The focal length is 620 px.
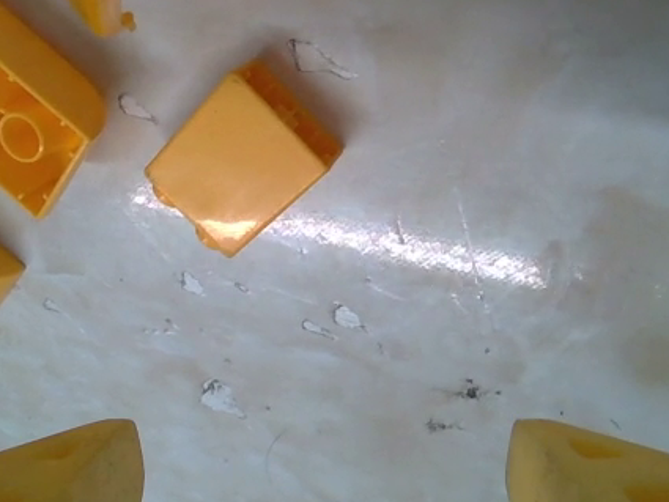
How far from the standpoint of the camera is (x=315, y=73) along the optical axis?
5.78 inches

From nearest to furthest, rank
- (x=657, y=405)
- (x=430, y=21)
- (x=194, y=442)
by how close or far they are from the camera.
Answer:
(x=430, y=21) → (x=657, y=405) → (x=194, y=442)

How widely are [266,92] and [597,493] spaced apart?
10.6 centimetres

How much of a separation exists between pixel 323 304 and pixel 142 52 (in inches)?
3.28

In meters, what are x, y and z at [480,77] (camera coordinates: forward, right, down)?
(0.138, 0.033, -0.039)

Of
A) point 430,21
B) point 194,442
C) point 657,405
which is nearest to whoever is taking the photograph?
point 430,21

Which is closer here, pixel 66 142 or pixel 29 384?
pixel 66 142

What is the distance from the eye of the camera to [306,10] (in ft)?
0.46

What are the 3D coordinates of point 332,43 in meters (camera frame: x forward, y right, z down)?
(0.142, 0.000, -0.049)

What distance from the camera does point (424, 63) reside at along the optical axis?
0.458ft

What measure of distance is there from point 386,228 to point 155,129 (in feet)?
0.22

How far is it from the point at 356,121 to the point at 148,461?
6.01 inches

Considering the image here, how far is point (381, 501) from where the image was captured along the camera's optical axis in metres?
0.21

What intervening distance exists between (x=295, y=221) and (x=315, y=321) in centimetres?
3.2

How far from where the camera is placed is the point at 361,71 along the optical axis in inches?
5.66

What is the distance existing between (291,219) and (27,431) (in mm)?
151

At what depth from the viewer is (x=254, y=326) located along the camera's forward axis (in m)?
0.19

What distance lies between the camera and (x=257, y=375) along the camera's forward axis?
19.6 centimetres

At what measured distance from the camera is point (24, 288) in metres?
0.20

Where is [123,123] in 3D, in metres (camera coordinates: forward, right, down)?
(0.166, -0.058, -0.035)

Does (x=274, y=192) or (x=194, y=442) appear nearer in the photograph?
(x=274, y=192)

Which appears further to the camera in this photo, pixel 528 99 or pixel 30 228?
pixel 30 228

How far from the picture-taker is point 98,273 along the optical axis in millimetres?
193
